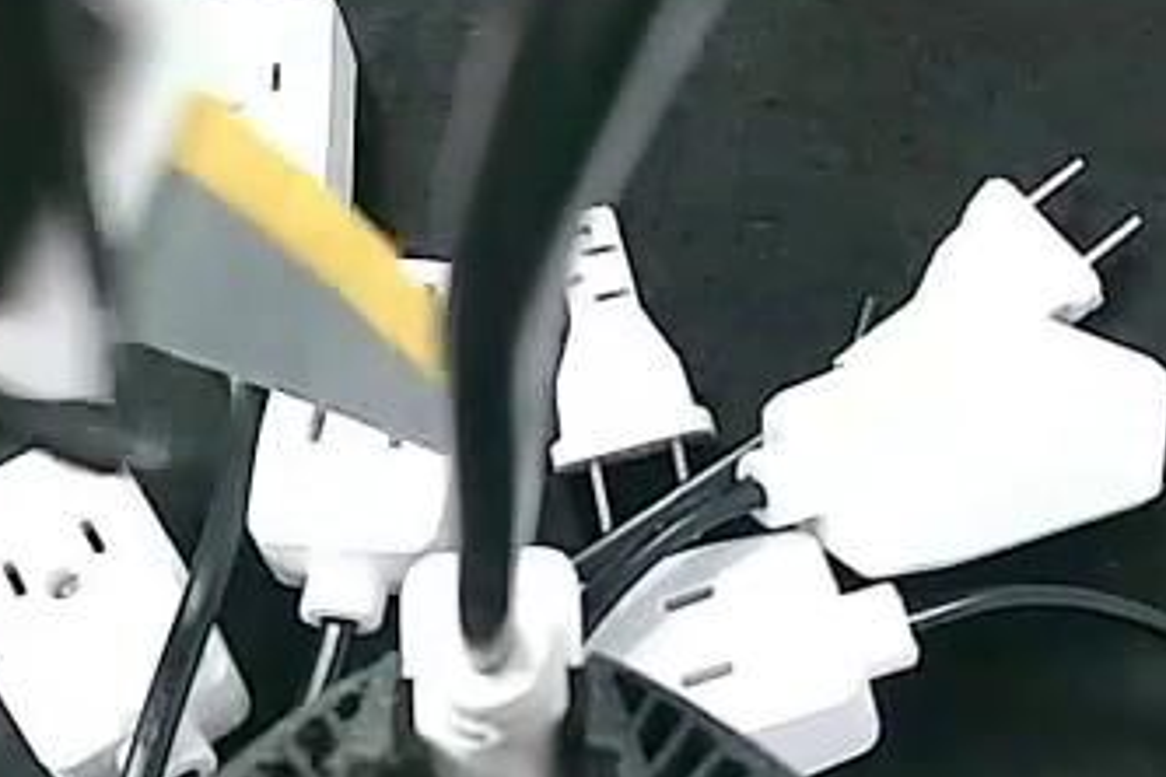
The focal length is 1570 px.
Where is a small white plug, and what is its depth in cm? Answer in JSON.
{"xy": [484, 722], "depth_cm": 12.5}
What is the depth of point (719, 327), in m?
0.241
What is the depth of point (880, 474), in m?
0.201
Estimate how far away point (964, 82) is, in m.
0.259
